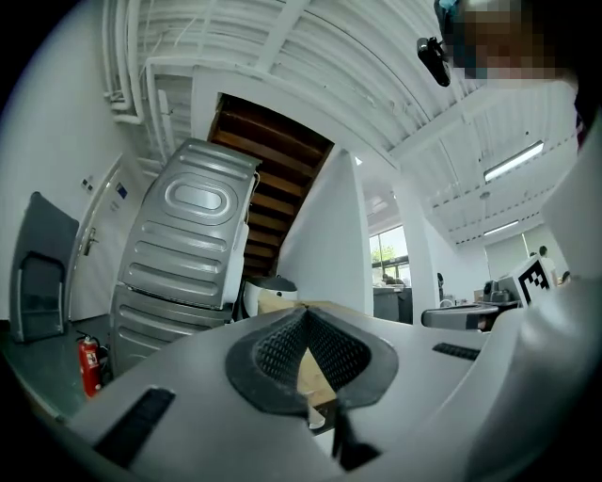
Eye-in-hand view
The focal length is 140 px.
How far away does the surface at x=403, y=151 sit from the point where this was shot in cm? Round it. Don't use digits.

One hundred thirty-three centimetres.

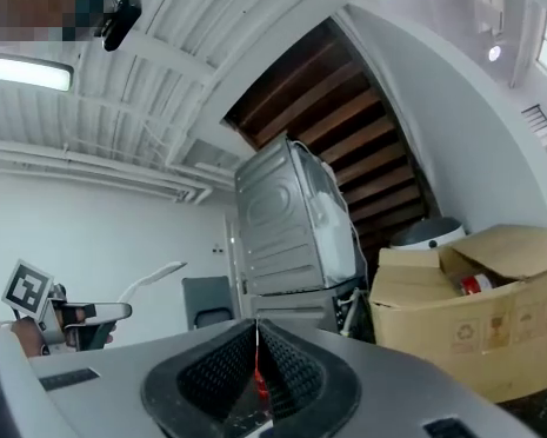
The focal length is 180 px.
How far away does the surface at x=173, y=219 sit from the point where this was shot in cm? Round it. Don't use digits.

Two hundred sixteen centimetres.

